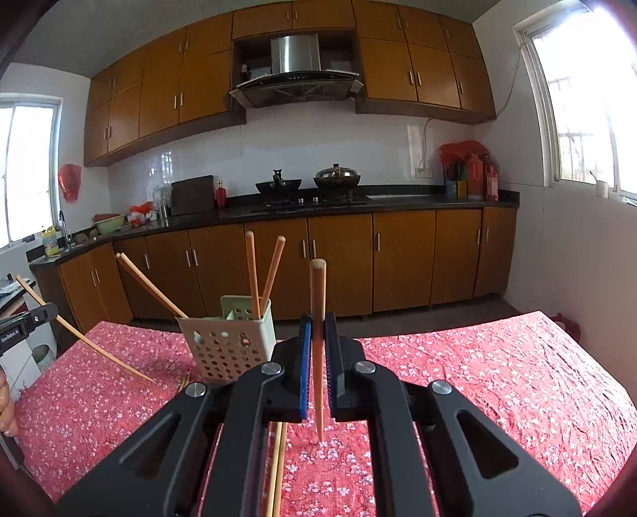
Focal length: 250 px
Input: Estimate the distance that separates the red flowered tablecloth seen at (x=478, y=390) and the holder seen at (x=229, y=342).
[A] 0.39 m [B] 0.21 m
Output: [A]
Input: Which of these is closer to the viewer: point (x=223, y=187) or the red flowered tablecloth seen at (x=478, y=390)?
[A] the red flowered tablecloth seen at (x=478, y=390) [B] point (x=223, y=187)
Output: [A]
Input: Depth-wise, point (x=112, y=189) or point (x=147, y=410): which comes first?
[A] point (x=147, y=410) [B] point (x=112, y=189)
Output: [A]
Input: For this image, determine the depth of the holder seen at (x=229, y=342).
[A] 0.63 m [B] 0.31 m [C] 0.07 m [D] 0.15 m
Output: [B]
